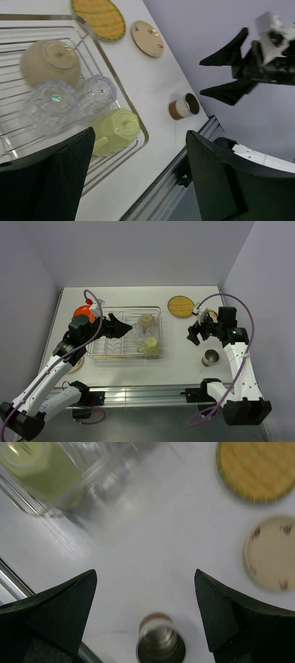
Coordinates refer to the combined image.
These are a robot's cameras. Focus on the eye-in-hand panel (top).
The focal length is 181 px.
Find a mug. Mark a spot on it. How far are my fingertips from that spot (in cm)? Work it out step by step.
Where the fingertips would meet: pixel (139, 133), depth ≈ 14.9 cm
Mug: pixel (117, 129), depth ≈ 31.3 cm
Forward = object depth − fingertip depth = 31.3 − 14.9 = 16.4 cm
Right of the fingertips ≈ -4.5 cm
Down from the fingertips ≈ 1.3 cm
Distance = √(forward² + right² + down²) = √(16.4² + (-4.5)² + 1.3²) = 17.1 cm
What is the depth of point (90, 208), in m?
0.37
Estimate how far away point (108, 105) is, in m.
0.35
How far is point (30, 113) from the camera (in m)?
0.29
